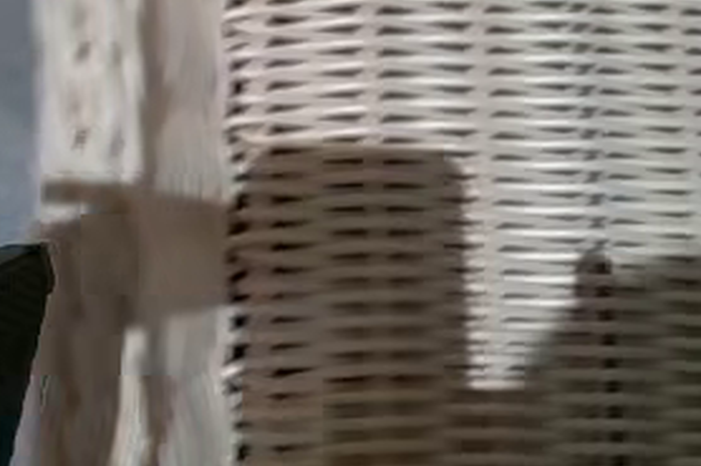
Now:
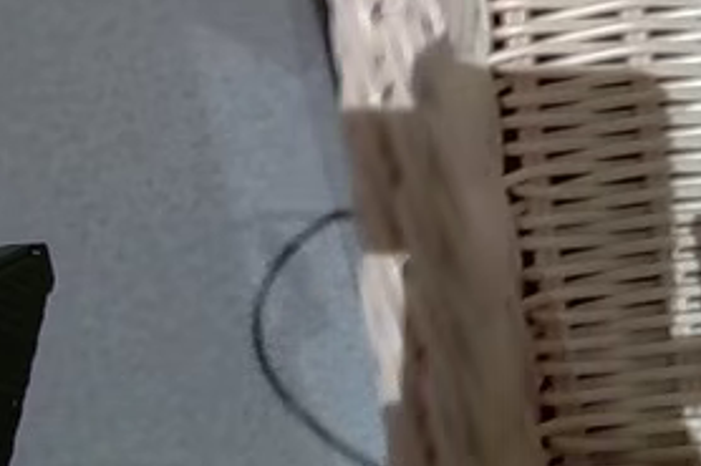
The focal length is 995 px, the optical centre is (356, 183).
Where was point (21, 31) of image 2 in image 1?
out of view
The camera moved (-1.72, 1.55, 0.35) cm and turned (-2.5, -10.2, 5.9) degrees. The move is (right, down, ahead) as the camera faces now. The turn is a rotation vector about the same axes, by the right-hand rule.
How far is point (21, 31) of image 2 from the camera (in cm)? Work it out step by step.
Match in image 1: out of view, so can't triangulate
Estimated depth ~ 59.1 cm
